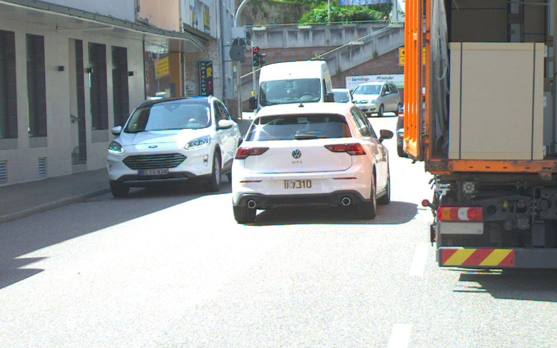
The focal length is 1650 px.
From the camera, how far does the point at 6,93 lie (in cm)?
2939

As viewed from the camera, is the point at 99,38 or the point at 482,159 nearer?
the point at 482,159

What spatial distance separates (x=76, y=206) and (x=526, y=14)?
11.1m

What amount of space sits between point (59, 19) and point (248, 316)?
20.2 m

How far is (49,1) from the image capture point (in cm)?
2776

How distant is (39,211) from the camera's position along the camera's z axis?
24575mm

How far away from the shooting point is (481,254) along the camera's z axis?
42.5 ft

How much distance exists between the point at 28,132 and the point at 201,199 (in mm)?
5842

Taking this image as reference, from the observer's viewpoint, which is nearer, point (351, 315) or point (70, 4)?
point (351, 315)

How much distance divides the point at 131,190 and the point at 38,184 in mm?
2459

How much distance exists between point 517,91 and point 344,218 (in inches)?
308

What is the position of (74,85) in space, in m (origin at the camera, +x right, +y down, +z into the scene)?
(-4.16, -1.79, 33.66)

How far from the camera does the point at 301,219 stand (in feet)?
67.6

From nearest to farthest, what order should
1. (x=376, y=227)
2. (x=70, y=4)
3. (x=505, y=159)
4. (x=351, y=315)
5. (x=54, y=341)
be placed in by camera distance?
(x=54, y=341) → (x=351, y=315) → (x=505, y=159) → (x=376, y=227) → (x=70, y=4)

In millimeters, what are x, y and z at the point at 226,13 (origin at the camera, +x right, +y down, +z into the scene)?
(-1906, -5817, 59878)

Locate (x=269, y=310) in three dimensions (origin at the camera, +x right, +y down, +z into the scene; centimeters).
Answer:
(-7, 98, 1198)

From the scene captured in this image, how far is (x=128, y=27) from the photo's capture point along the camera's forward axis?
33294 millimetres

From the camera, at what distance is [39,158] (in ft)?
103

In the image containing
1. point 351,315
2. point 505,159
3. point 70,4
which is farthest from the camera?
point 70,4

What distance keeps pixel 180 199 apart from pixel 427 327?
15.5 metres

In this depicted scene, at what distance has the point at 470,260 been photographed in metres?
13.0

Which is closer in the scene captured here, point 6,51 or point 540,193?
point 540,193

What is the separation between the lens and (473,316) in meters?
11.8
